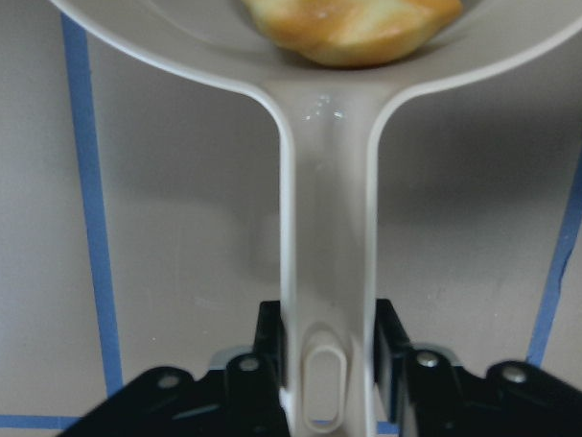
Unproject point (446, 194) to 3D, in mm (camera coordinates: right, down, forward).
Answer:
(76, -12, 219)

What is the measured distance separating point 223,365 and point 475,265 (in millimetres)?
166

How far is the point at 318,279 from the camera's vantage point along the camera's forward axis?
5.80 inches

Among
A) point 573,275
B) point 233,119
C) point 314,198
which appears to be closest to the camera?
point 314,198

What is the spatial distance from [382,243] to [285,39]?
0.374 ft

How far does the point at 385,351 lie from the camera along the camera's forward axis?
0.128 meters

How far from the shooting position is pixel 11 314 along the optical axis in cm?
23.6

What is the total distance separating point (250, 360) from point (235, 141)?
12.1 centimetres

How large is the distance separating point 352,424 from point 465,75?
0.388 feet

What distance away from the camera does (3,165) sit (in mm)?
209

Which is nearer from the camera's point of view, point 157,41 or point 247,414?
point 247,414

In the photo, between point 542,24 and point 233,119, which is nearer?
point 542,24

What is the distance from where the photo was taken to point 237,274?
0.758ft

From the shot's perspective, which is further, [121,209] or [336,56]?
[121,209]

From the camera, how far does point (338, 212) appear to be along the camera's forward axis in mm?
146

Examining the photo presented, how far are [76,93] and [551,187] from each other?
0.228m

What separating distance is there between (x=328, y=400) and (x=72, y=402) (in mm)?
180

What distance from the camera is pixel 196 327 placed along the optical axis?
0.241 meters

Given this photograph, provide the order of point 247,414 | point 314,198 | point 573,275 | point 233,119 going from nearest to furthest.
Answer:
point 247,414
point 314,198
point 233,119
point 573,275

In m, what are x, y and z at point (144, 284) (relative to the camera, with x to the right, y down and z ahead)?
(-0.075, 0.034, 0.232)

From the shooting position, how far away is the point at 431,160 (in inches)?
8.37

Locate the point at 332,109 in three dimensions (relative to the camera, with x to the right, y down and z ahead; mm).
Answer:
(13, -35, 142)

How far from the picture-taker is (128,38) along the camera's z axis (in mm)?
147
